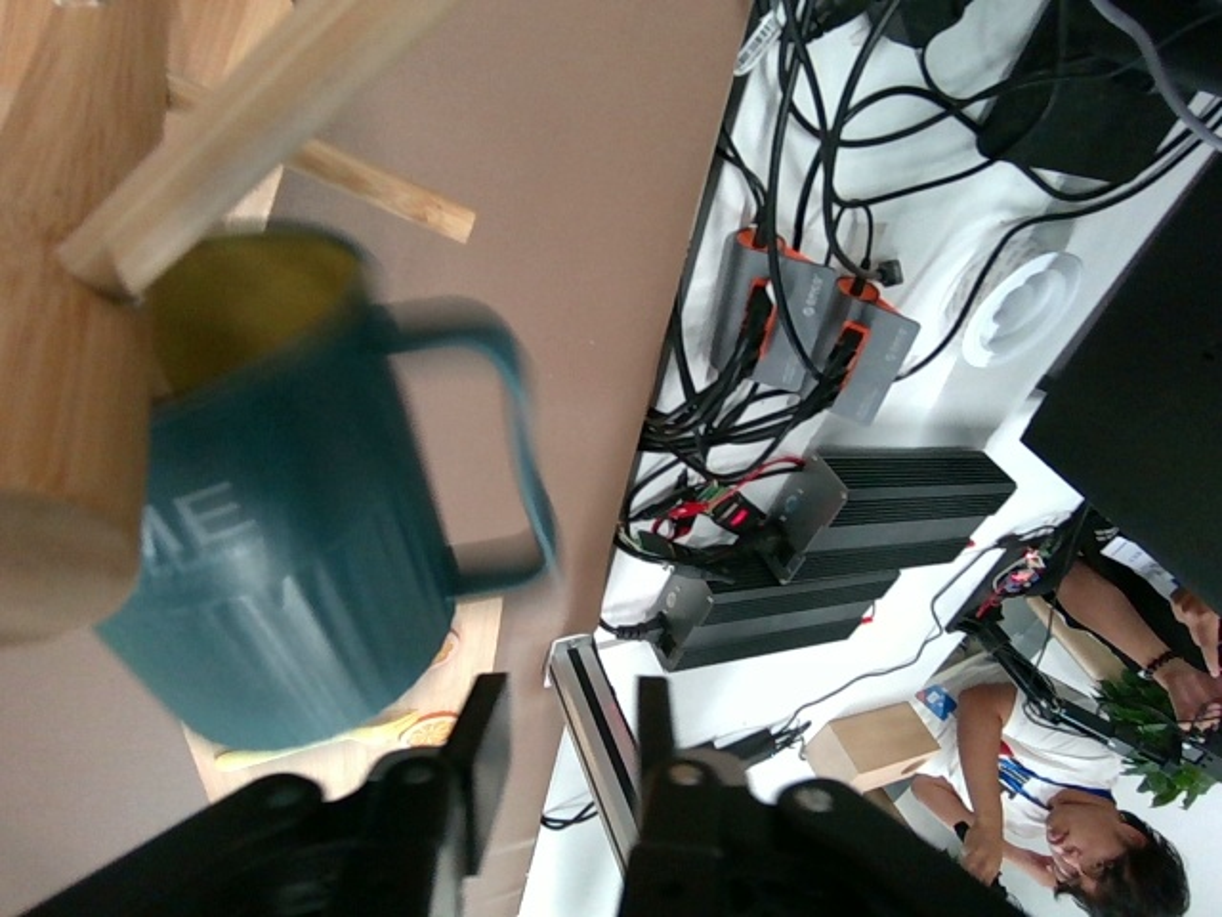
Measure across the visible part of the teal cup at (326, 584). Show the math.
Physical span ≈ 10.0 cm
Edges: (302, 743), (370, 303)
Apparent span = √((370 − 302)² + (743 − 303)²) = 445 px
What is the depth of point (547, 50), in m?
0.332
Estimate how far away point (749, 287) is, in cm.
45.7
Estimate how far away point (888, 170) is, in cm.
46.5
